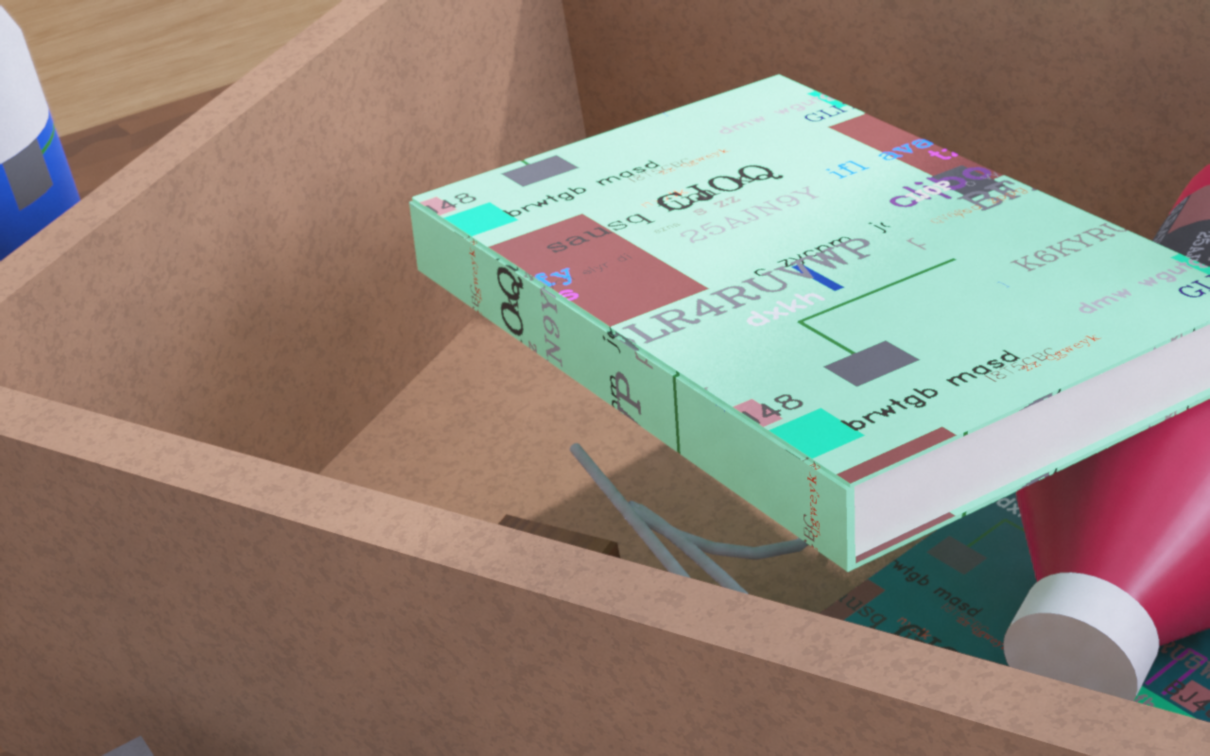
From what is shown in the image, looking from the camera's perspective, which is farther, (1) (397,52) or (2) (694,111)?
(1) (397,52)

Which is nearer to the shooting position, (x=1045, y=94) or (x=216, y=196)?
(x=216, y=196)

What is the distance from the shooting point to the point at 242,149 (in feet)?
1.856

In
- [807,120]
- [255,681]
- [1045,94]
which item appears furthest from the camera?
[1045,94]

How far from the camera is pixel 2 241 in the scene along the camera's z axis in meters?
0.581

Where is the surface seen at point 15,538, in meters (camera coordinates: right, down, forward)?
(-0.135, 0.037, 0.480)

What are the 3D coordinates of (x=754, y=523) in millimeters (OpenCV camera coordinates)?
(41, 40, 575)

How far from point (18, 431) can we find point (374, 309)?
0.187m

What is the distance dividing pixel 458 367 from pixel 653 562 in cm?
12.0

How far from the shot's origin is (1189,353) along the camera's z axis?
1.482 feet

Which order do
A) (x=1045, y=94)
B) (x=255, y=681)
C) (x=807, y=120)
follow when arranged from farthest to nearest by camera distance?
(x=1045, y=94) > (x=807, y=120) > (x=255, y=681)

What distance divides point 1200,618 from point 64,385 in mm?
279

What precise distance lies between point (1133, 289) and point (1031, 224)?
3.9 centimetres

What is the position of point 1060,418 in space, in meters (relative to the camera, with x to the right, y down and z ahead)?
(0.095, 0.008, 0.435)

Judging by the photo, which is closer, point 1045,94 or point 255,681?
point 255,681

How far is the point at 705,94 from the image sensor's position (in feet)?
2.224

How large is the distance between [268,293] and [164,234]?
0.048 metres

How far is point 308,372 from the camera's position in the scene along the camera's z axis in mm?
610

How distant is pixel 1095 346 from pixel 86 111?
259.4cm

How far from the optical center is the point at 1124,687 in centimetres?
44.4

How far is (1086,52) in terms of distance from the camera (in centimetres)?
59.6

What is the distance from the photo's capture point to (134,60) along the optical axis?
9.797ft

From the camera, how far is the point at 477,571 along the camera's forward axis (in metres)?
0.395
